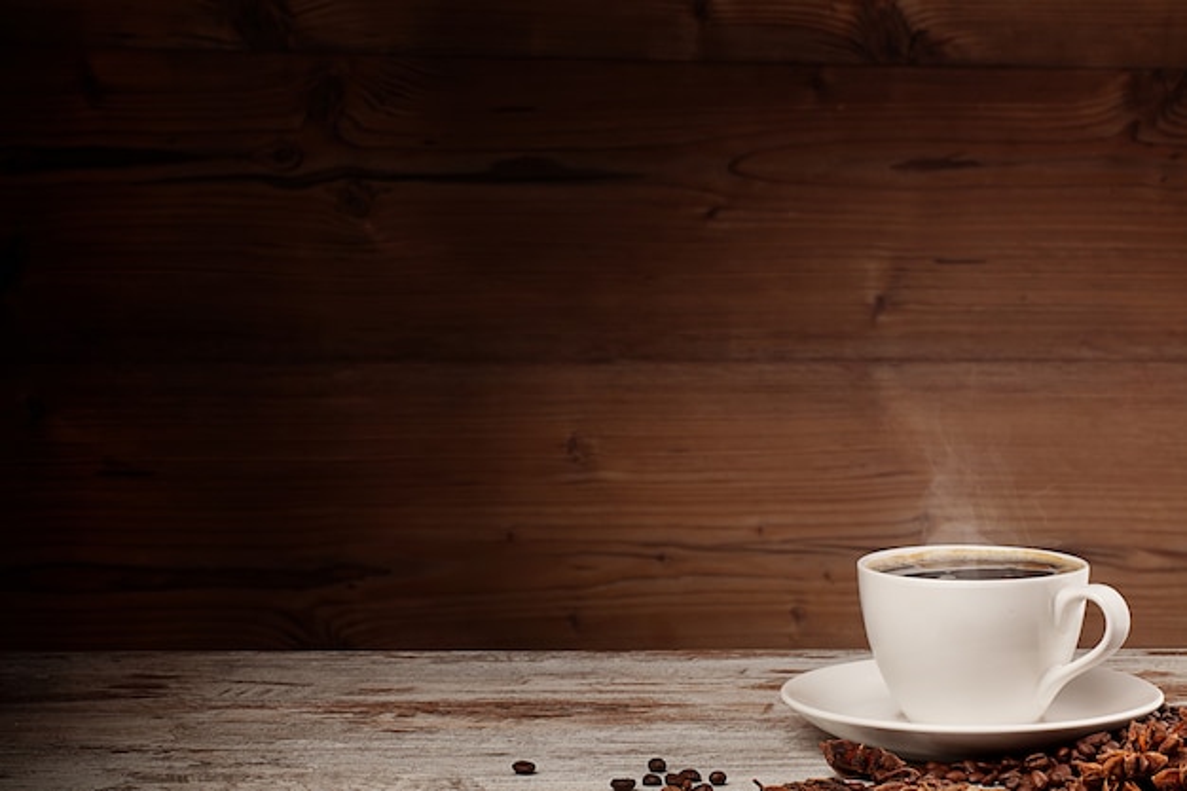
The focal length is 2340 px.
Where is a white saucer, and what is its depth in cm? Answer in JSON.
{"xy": [916, 740], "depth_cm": 93.7}
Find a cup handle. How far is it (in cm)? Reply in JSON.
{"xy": [1100, 647], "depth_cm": 94.7}
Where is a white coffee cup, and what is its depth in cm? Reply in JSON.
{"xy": [981, 628], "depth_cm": 93.8}
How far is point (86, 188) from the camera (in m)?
1.254
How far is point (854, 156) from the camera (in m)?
1.270
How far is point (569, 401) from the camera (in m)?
1.275
